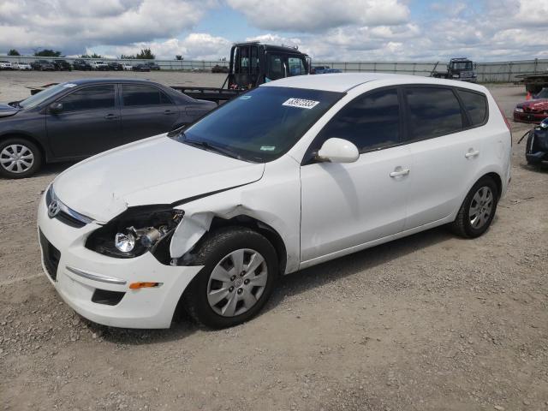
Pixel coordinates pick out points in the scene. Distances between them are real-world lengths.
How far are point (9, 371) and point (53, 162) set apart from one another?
5154 millimetres

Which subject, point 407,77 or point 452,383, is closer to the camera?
point 452,383

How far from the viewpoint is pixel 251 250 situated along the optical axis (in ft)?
10.2

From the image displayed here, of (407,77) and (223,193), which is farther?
(407,77)

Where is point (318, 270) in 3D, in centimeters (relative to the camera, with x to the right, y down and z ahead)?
(40, 58, 413)

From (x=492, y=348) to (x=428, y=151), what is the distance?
1.75m

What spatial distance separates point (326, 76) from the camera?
4.38 m

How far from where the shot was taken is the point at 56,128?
7.15 meters

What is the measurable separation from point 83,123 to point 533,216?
21.5ft

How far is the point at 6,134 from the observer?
6.90m

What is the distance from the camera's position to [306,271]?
13.5ft

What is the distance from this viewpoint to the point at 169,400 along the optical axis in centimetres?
254

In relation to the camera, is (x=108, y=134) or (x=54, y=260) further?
(x=108, y=134)

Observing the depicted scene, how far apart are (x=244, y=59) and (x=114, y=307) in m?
12.5

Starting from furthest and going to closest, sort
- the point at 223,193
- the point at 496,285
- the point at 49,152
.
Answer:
the point at 49,152, the point at 496,285, the point at 223,193

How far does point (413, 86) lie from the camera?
4.18 m

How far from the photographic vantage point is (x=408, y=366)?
2.88 metres

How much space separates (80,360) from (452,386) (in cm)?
224

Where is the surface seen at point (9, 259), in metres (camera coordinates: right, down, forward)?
(-2.37, 0.48, 4.16)

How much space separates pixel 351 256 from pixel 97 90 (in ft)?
17.6

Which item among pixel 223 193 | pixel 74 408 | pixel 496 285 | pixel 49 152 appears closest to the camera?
pixel 74 408

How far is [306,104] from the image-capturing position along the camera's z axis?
3.69m

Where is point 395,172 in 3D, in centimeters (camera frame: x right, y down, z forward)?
(100, -27, 382)
